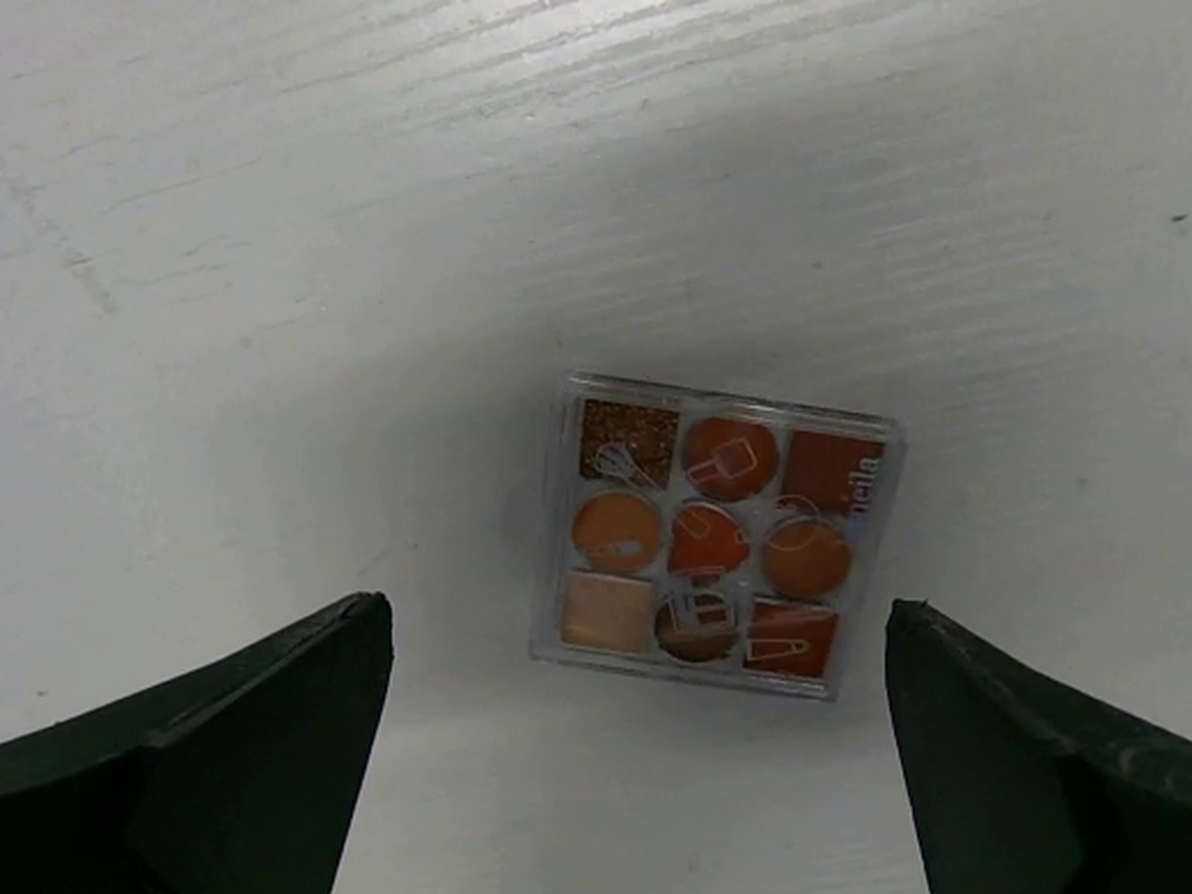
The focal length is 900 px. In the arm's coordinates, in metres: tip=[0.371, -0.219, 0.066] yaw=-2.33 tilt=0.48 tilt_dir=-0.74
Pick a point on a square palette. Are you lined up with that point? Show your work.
Square palette: pixel (716, 519)
Going straight down, the gripper lands at: (645, 513)
Offset right in the picture ≈ 0.014 m
Offset up in the picture ≈ 0.000 m
Picture right, in the arm's axes = (cos(yaw), sin(yaw)) = (cos(-2.33), sin(-2.33)) = (-0.688, -0.725)
Picture up, in the arm's axes = (-sin(yaw), cos(yaw)) = (0.725, -0.688)
Move = offset right × picture right + offset up × picture up = 0.014 × (-0.688, -0.725) + 0.000 × (0.725, -0.688) = (-0.010, -0.010) m
New position = tip + move = (0.371, -0.219) + (-0.010, -0.010) = (0.361, -0.229) m
Length of the move = √((-0.010)² + (-0.010)²) = 0.014 m
Lined up (within 0.02 m)? 0.014 < 0.02, so yes
